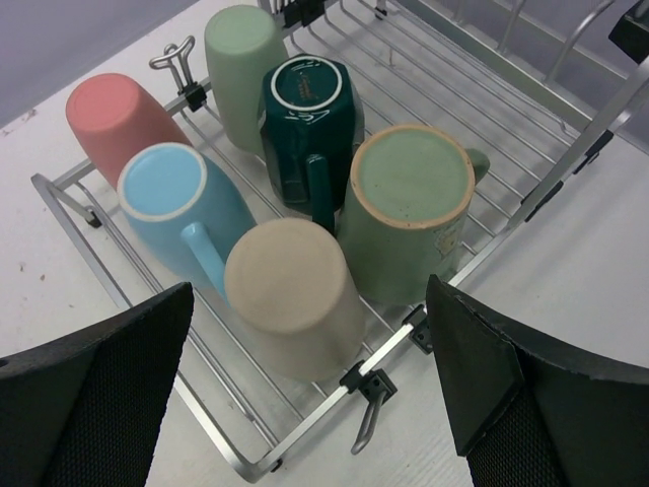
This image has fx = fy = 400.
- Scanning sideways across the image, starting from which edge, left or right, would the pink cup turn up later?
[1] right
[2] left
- 1
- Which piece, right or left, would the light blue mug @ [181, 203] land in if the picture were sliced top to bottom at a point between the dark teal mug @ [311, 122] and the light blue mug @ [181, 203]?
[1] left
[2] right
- 1
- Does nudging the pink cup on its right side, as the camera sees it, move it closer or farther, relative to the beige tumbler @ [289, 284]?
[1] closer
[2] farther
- 2
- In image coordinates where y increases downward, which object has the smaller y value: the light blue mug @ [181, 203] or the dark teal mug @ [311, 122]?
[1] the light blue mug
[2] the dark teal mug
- 2
